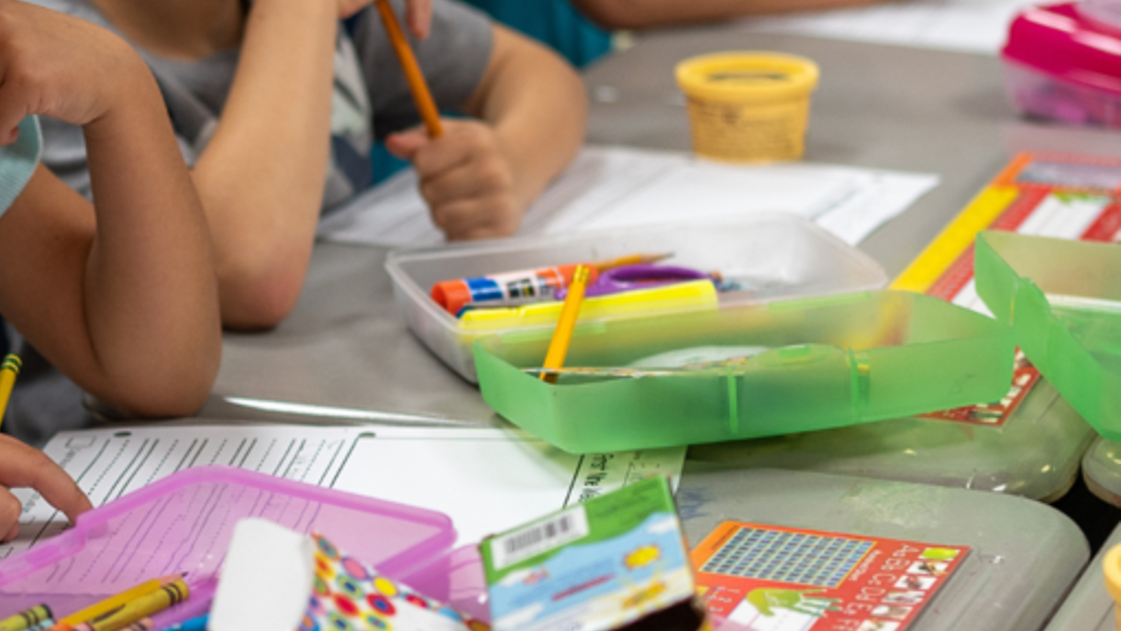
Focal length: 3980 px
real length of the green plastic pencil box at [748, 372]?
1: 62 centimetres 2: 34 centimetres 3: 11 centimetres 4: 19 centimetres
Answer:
4
